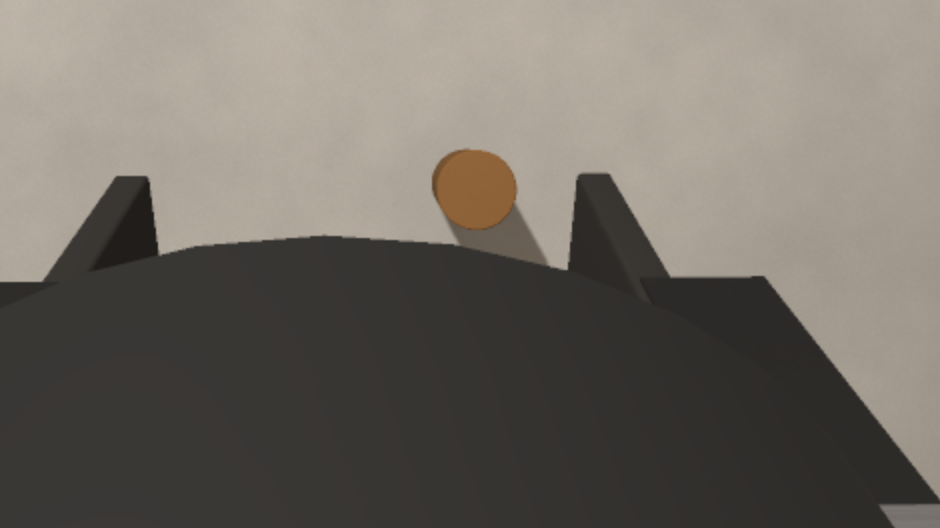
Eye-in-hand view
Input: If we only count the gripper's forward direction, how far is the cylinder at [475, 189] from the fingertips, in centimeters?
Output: 10 cm
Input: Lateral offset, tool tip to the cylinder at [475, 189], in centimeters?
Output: right 3 cm
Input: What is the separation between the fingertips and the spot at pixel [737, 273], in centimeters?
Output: 20 cm
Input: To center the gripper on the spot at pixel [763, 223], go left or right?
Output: right
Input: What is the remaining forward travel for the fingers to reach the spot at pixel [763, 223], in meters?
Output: 0.13 m
